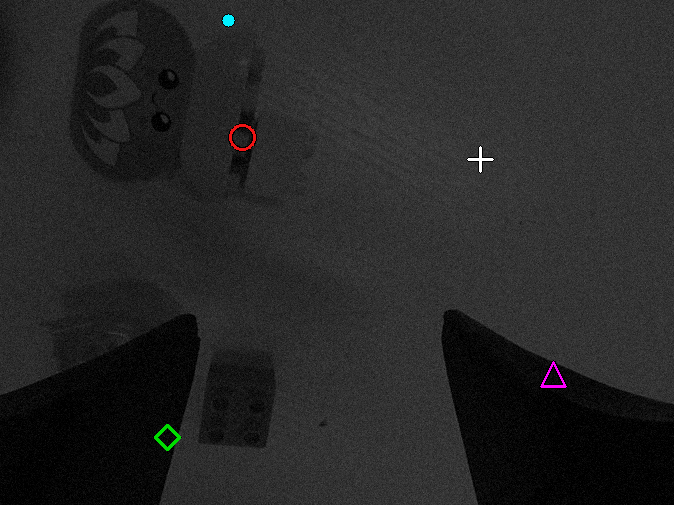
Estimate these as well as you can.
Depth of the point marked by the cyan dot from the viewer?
18.7 centimetres
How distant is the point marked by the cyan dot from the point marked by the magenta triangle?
17.9 centimetres
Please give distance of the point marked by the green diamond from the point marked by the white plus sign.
17.9 centimetres
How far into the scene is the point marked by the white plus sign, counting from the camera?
21.8 centimetres
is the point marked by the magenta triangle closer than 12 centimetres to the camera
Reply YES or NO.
YES
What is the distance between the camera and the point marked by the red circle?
17.1 centimetres
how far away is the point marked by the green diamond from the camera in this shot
12.0 centimetres
